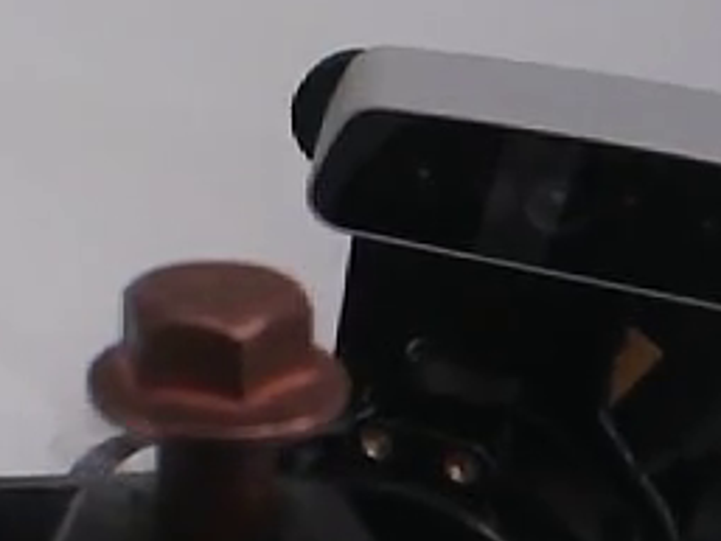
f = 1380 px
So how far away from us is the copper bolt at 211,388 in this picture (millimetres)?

about 102 millimetres

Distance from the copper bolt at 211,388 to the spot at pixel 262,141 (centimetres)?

about 54.9 centimetres

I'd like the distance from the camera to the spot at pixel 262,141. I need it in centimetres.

about 64.6 centimetres

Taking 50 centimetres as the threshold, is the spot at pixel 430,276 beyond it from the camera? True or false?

false

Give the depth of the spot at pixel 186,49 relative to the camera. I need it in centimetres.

about 63.3 centimetres

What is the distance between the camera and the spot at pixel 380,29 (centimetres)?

about 62.8 centimetres

